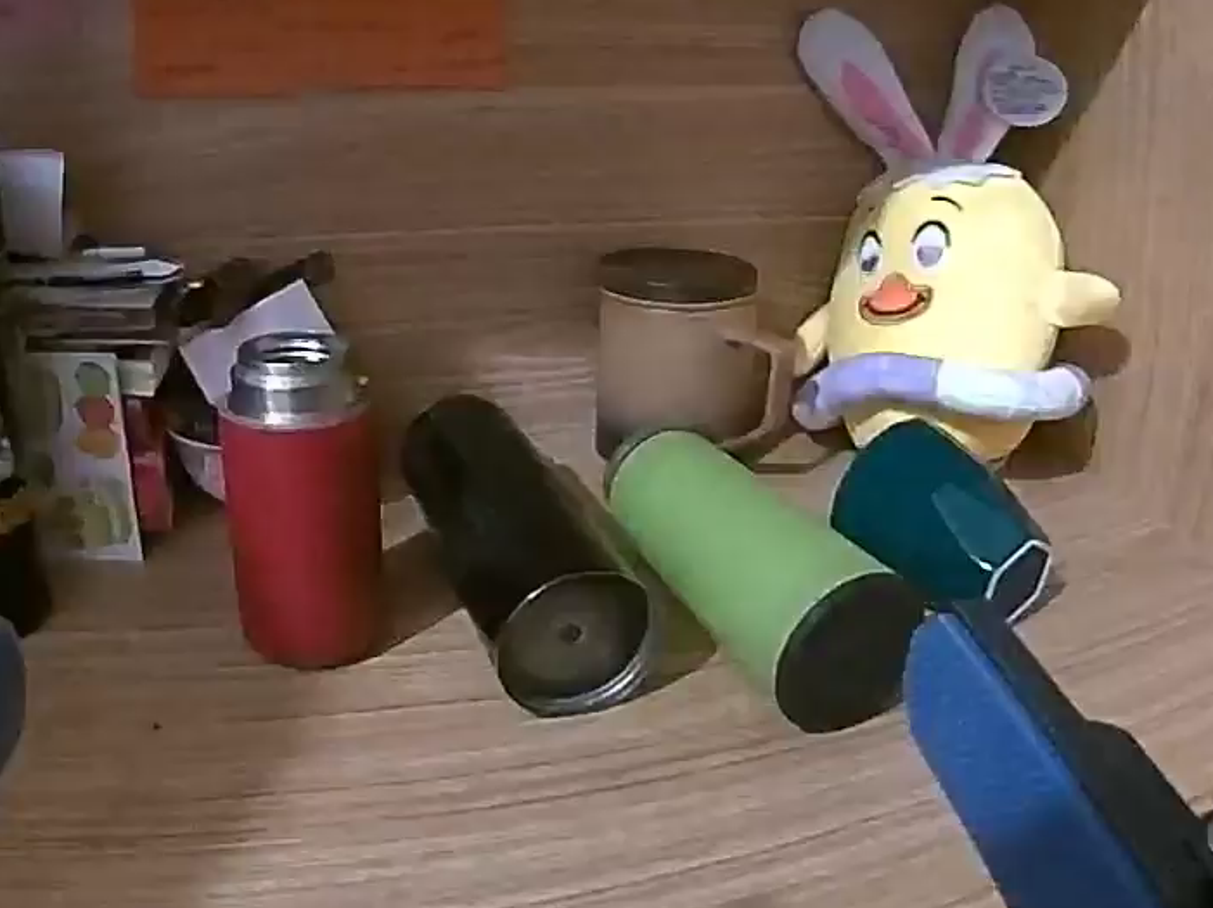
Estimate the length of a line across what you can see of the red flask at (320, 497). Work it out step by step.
Actual size ~ 5.8 cm
Endpoints: (228, 506), (378, 493)
Size in the image = sqrt((378 - 228)**2 + (506 - 493)**2) = 151 px
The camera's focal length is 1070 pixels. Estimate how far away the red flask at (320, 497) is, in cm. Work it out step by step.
Depth = focal length * actual size / size in the image = 1070 * 5.8 / 151 = 41.1 cm
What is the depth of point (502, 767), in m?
0.350
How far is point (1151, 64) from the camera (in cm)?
48.3
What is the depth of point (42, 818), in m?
0.311
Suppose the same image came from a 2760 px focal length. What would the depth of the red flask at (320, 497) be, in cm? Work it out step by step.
Depth = focal length * actual size / size in the image = 2760 * 5.8 / 151 = 106.0 cm
